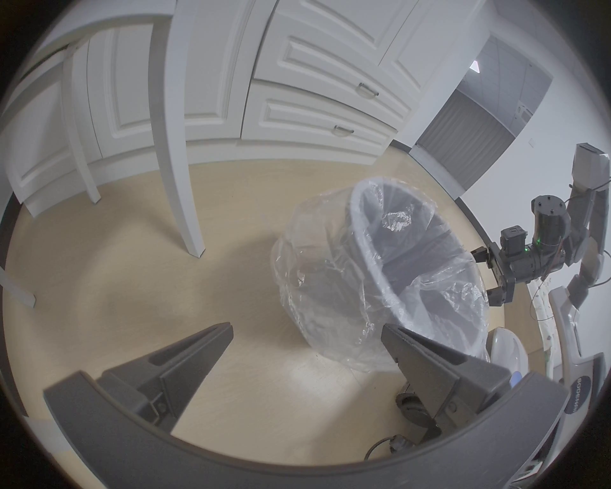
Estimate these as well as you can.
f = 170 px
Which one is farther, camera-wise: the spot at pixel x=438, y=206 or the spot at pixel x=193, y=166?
spot at pixel x=438, y=206
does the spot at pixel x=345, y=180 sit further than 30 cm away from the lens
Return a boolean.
true
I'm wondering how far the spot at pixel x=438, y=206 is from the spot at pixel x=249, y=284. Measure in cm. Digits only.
150.9
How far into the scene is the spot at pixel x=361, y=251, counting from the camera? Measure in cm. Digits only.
11.2
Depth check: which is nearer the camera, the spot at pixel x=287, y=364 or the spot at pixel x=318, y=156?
spot at pixel x=287, y=364
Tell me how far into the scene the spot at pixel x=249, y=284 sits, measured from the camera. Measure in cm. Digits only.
30.2
